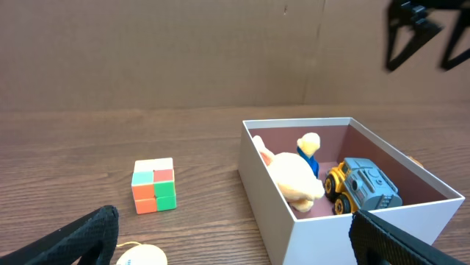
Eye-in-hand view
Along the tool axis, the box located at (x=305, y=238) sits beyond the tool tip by 8.2 cm.
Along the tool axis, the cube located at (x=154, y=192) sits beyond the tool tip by 15.9 cm.
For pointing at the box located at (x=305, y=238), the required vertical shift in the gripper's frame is down.
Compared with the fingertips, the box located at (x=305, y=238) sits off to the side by 6.4 cm right.
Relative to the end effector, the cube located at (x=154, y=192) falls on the left.
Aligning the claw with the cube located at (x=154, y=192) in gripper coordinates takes 9.9 cm left and 12.1 cm down.
